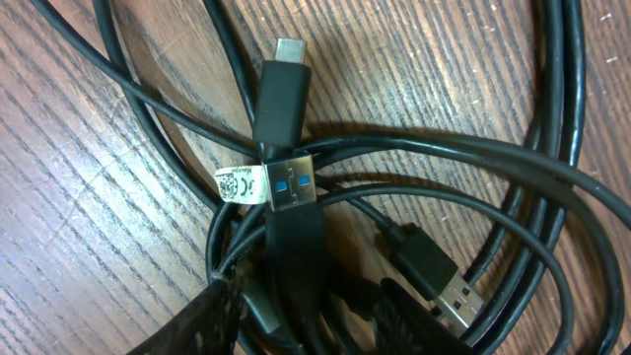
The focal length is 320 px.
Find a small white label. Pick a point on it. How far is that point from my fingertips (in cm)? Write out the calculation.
Where the fingertips would meet: pixel (311, 293), depth ≈ 9.5 cm
Small white label: pixel (242, 180), depth ≈ 9.1 cm
Ahead = object depth − fingertip depth = 9.1 − 9.5 = -0.4 cm
Right of the fingertips ≈ -2.0 cm
Down from the fingertips ≈ -3.3 cm
Distance = √(ahead² + right² + down²) = √((-0.4)² + (-2.0)² + (-3.3)²) = 3.9 cm
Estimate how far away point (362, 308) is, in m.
0.108
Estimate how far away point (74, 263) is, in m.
0.115
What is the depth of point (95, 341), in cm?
12.1
